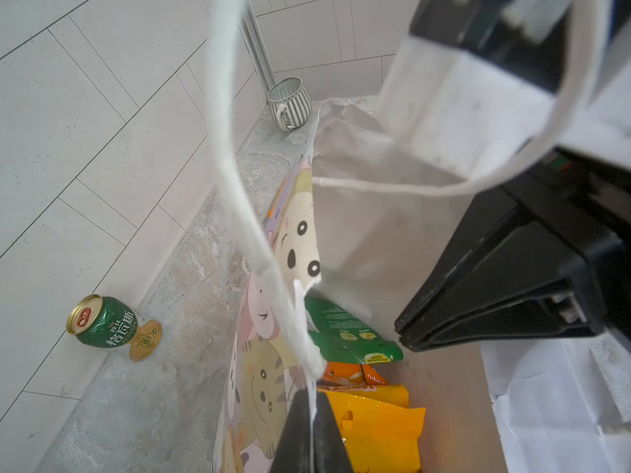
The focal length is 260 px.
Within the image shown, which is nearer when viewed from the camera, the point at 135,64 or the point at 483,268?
the point at 483,268

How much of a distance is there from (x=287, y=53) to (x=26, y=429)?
872 millimetres

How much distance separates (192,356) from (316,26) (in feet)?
2.342

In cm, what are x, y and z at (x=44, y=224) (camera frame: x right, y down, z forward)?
(-39.0, -1.7, 36.7)

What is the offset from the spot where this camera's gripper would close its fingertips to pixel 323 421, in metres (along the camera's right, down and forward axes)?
(0.007, -0.006, -0.018)

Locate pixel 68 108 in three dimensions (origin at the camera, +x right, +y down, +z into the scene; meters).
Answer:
(-0.361, -0.175, 0.382)

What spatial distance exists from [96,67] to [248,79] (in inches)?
14.66

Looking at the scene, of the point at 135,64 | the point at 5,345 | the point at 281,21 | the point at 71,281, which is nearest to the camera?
the point at 5,345

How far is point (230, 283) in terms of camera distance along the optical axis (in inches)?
17.82

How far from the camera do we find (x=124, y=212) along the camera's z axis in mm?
463

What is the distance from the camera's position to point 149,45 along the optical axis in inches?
18.90

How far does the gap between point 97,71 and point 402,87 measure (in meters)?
0.538

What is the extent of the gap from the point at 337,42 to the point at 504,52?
2.395ft

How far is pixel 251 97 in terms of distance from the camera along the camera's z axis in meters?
0.728

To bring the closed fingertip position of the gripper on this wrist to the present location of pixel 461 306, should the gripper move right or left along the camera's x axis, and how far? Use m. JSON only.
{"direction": "right", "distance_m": 0.068}

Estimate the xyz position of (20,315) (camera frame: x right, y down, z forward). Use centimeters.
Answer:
(-41.3, 10.3, 34.8)

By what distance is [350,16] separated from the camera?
0.620m

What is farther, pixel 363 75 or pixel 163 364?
pixel 363 75

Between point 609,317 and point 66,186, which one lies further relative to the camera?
point 66,186

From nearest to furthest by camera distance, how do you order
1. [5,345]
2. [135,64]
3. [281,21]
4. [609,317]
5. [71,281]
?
[609,317]
[5,345]
[71,281]
[135,64]
[281,21]

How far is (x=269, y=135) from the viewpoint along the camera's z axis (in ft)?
2.225

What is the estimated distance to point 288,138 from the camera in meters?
0.648

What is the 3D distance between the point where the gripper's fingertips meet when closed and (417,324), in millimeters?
72

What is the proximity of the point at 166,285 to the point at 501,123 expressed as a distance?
546 mm

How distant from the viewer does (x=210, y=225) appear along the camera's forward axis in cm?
54.7

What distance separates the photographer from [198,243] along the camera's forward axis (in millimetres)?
527

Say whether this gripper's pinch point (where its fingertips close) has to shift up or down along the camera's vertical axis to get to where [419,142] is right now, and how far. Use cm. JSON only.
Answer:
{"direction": "up", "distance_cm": 7.6}
